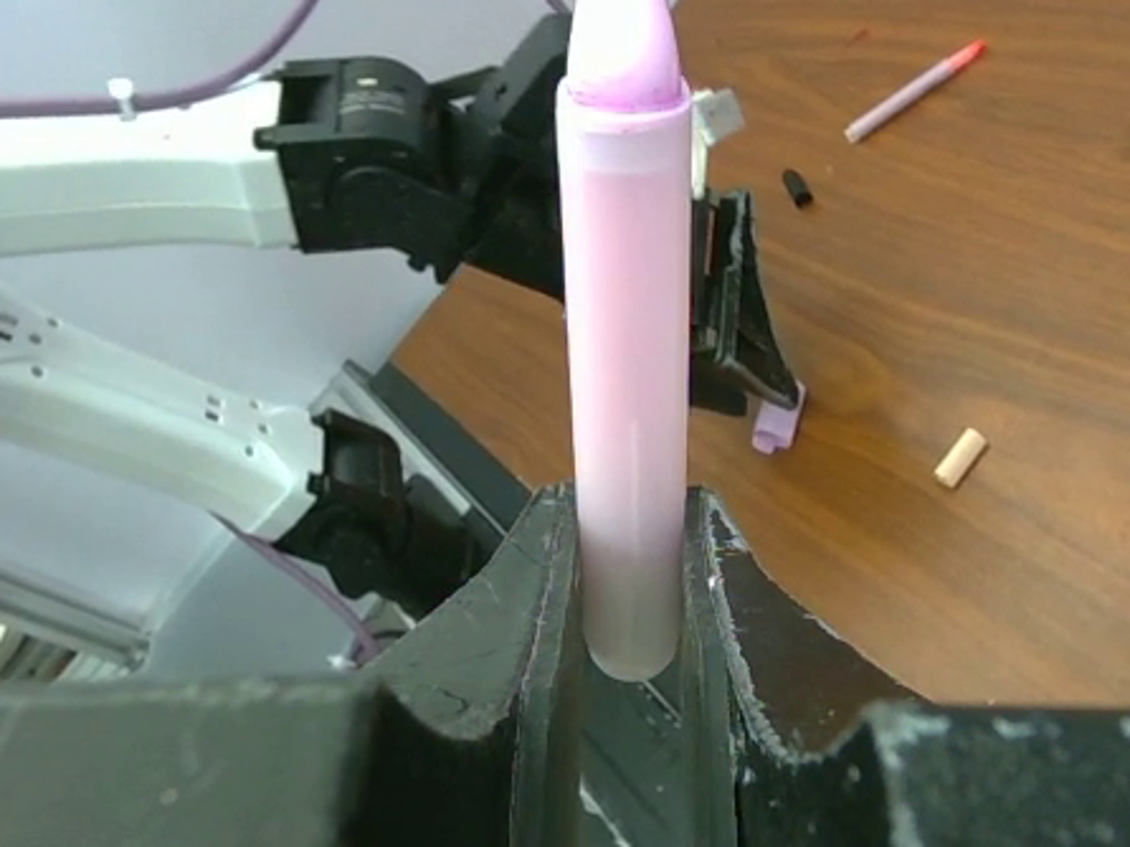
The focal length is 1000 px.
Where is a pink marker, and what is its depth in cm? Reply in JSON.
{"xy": [619, 97], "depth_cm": 9.8}
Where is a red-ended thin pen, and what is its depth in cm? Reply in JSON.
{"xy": [964, 57], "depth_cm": 64.6}
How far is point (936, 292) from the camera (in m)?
0.574
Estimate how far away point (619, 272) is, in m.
0.107
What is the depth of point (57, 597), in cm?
80.5
